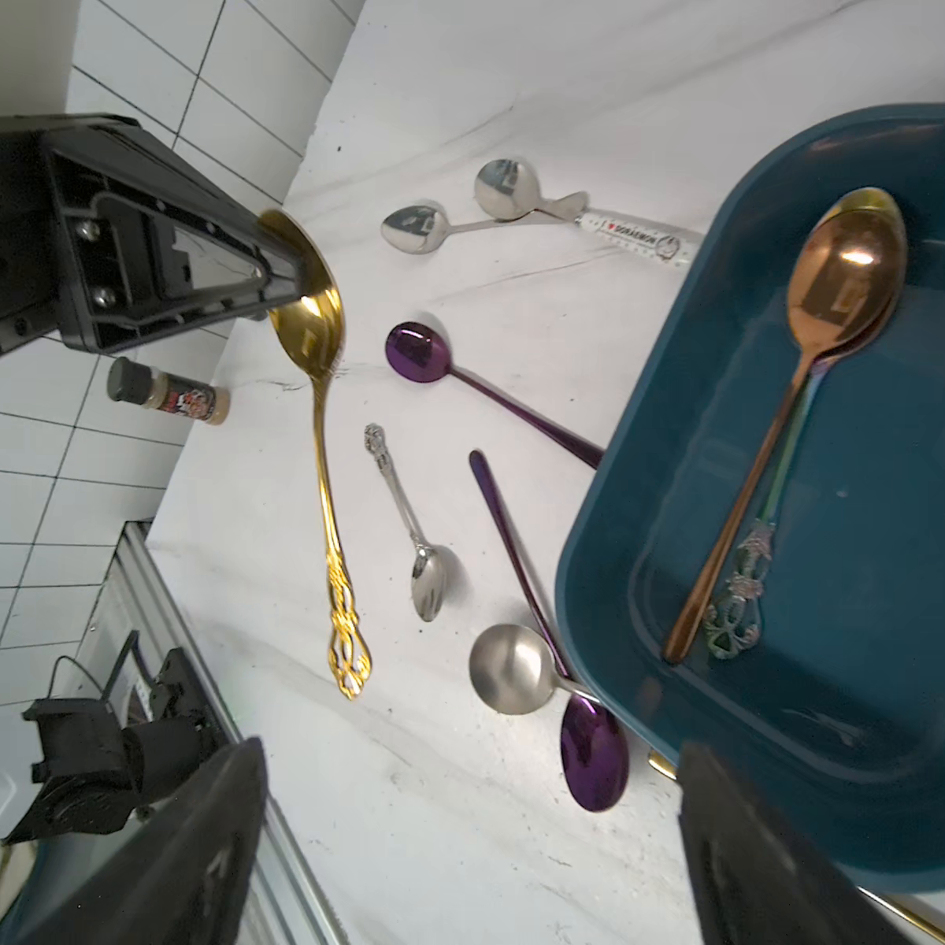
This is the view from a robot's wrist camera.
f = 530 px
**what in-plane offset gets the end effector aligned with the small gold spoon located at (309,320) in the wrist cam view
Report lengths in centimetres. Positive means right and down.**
(-5.8, -4.9)

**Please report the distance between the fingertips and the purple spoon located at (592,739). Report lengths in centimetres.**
20.7

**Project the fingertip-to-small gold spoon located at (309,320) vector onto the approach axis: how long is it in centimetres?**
12.7

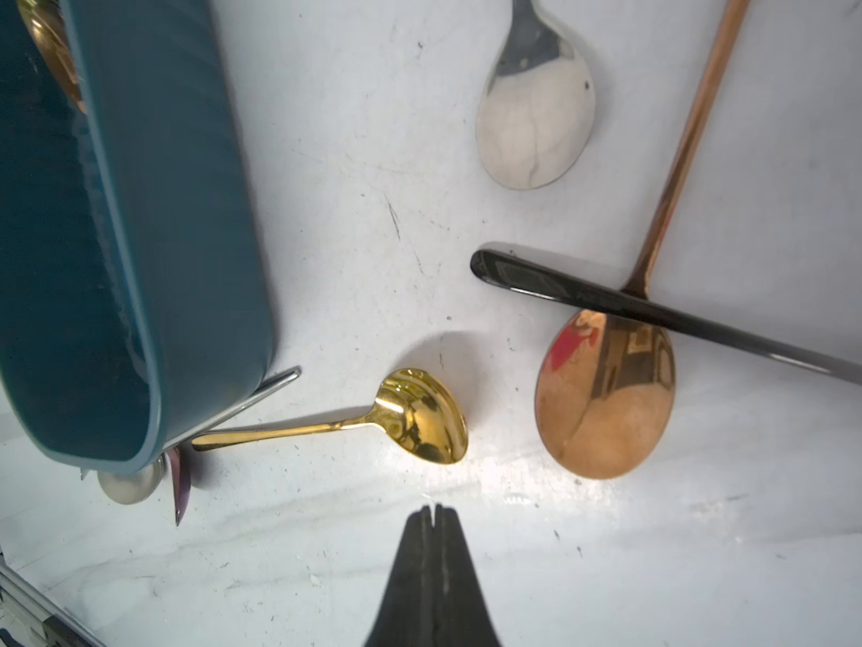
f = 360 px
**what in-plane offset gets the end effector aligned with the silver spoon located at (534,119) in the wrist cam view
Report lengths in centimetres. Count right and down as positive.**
(+2.9, -9.0)

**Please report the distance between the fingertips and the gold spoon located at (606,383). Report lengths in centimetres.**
6.3

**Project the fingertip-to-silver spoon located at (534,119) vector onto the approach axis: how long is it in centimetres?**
5.9

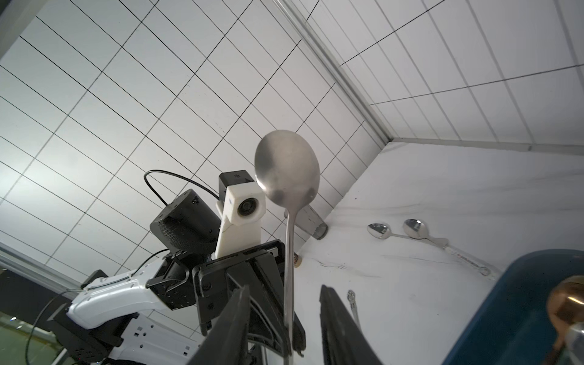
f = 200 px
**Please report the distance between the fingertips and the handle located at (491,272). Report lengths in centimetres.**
39.1

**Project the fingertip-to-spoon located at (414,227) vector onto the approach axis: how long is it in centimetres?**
28.9

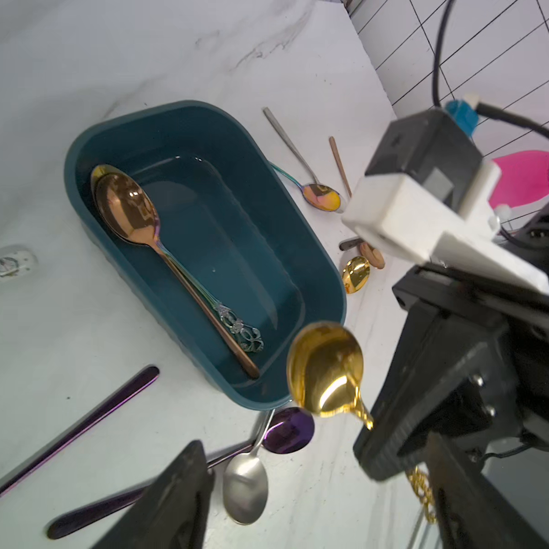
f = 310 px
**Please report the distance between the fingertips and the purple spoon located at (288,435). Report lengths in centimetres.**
23.6

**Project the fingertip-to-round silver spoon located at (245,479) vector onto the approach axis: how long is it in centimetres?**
11.3

